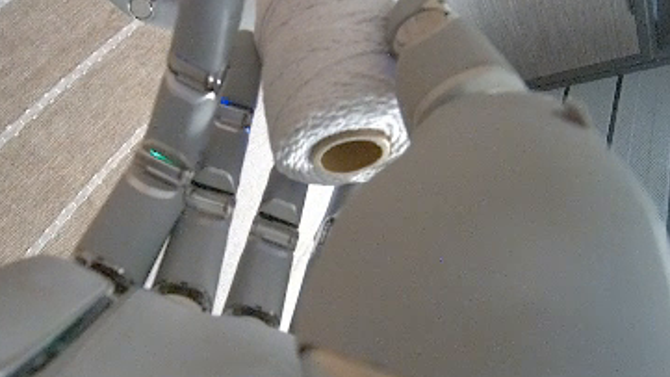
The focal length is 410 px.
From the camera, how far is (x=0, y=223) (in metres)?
0.433

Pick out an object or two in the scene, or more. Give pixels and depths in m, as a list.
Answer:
- spool (329, 21): 0.117 m

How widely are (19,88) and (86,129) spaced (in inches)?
3.38

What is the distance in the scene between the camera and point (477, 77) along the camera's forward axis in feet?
0.301

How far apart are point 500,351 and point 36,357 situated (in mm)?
62

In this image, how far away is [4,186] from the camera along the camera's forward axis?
439 mm

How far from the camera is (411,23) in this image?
0.113 m

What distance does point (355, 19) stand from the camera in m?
0.118

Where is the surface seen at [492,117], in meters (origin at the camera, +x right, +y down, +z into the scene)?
(0.026, -0.011, 0.076)

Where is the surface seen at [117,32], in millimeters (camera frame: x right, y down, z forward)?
(-313, -207, 563)

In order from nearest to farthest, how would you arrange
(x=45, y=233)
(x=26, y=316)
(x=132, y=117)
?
(x=26, y=316)
(x=45, y=233)
(x=132, y=117)

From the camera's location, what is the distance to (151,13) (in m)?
0.236

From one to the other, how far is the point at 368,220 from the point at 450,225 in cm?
1.4

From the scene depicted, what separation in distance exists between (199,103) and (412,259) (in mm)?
72

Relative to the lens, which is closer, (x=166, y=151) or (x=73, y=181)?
(x=166, y=151)

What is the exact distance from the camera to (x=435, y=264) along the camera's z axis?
0.063 m

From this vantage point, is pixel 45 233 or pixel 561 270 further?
pixel 45 233

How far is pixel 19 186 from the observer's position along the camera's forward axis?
452mm
